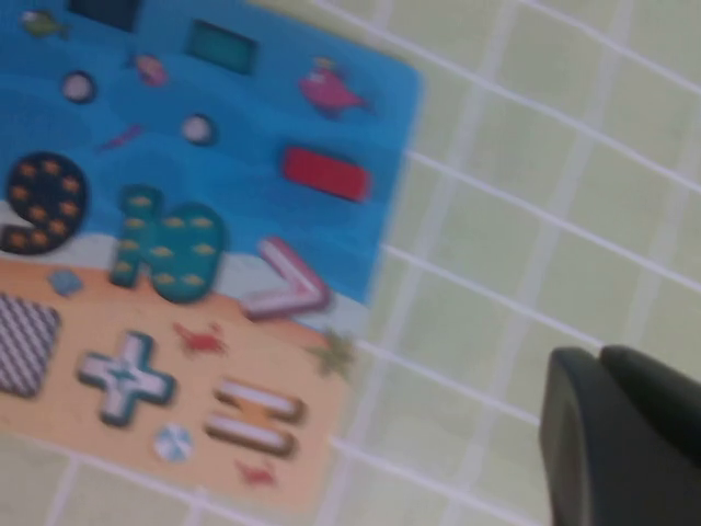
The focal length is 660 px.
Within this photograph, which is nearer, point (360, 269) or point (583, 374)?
point (583, 374)

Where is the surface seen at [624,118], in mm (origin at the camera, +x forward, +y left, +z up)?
(303, -129, 69)

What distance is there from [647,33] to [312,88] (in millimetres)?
158

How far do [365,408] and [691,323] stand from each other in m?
0.154

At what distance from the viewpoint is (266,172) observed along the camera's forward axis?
0.278m

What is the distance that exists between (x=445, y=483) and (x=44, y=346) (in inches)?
6.85

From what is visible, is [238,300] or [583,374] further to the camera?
[238,300]

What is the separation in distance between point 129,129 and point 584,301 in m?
0.208

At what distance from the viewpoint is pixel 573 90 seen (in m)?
0.301

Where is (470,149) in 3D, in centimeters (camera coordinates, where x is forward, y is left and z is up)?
(29.3, -5.7, 5.3)

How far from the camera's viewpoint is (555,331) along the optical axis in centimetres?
29.4

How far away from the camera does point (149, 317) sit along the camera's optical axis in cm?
27.0

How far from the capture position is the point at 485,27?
0.974 ft

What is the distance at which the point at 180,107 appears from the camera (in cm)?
27.4

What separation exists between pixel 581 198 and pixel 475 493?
5.43 inches

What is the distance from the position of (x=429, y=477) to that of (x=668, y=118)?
0.195 m

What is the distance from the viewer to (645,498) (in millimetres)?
68

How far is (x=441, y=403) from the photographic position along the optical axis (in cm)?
28.6

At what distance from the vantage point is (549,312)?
0.294m

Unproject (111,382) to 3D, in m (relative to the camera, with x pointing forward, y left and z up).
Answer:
(0.266, 0.092, -0.045)
